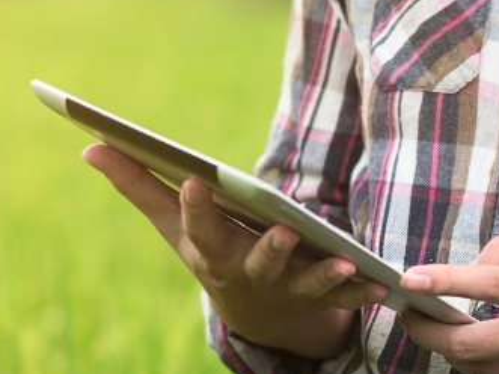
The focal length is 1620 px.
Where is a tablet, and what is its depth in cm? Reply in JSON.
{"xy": [244, 198], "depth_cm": 70.5}
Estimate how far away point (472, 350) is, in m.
0.76
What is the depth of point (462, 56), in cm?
86.2
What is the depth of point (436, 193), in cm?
85.6
